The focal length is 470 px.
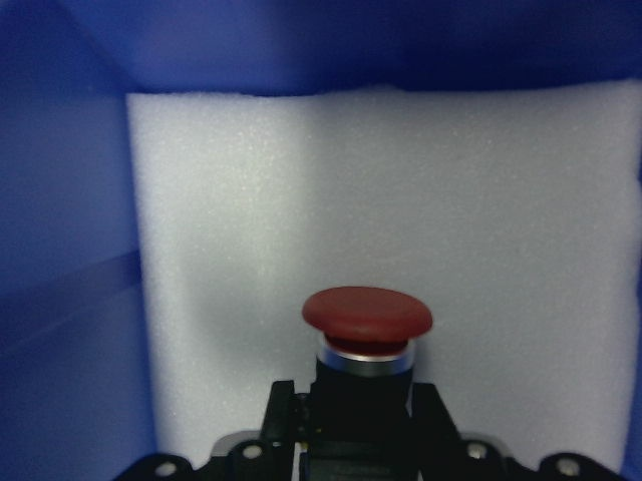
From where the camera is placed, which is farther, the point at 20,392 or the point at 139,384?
the point at 139,384

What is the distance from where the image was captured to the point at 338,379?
134mm

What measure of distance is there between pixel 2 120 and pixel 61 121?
2.0cm

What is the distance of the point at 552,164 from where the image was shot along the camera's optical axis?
0.508ft

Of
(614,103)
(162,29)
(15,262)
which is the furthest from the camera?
(614,103)

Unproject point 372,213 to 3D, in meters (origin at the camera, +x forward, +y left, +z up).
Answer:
(0.160, -0.017, 0.010)

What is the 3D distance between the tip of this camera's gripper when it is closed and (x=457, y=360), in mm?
39

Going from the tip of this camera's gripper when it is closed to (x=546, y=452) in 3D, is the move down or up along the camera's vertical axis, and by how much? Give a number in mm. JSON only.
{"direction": "down", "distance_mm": 19}

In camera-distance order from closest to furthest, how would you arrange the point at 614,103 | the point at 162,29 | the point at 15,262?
the point at 15,262 < the point at 162,29 < the point at 614,103

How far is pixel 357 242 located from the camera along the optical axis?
0.529ft

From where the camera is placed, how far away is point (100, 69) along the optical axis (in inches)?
5.48

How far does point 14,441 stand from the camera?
0.354 feet

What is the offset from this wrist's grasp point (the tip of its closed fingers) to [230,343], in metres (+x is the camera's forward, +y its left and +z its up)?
(0.007, 0.046, 0.021)

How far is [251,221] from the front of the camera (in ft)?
0.528

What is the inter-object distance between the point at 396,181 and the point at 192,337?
0.298 ft

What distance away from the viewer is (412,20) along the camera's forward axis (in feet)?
0.422

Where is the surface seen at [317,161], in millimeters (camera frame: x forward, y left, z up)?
(158, 2, 27)

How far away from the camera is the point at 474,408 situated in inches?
6.61

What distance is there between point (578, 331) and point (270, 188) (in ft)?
0.387

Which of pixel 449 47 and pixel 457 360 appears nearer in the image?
pixel 449 47

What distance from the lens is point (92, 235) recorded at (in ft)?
0.451

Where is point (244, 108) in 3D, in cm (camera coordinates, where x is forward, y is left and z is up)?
(15.6, 2.7, 4.5)

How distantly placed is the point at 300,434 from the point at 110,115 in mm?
113

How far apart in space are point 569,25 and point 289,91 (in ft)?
0.281

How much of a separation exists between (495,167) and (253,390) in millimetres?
115

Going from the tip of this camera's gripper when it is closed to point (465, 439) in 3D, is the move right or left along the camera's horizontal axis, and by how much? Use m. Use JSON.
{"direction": "right", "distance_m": 0.023}

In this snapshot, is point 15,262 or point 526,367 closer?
point 15,262
